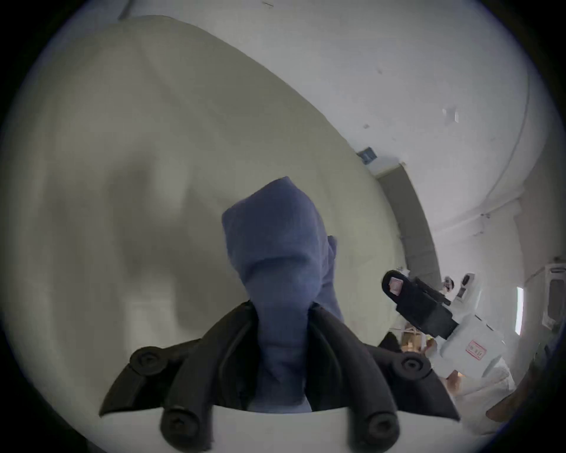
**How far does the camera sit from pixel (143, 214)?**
The distance between the lens and pixel (143, 214) is 12.1 cm.

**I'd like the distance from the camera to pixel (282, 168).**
Pixel (282, 168) is at a depth of 30.9 cm.

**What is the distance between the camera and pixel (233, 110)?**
In this image, the depth of pixel (233, 110) is roughly 26.2 cm.

